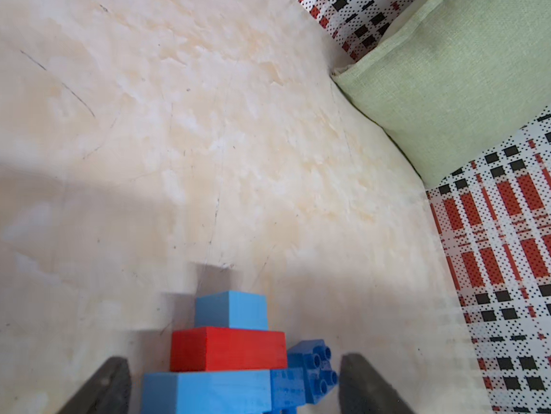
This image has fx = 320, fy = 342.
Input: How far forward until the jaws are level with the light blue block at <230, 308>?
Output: 0.072 m
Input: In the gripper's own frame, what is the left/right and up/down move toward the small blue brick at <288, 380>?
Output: 0.033 m to the right; 0.096 m down
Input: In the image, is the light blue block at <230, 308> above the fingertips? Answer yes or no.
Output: yes
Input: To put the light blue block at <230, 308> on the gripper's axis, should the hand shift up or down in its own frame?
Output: down
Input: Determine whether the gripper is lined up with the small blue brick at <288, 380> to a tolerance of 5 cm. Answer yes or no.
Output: no
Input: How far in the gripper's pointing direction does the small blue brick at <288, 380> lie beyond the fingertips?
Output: 0.063 m
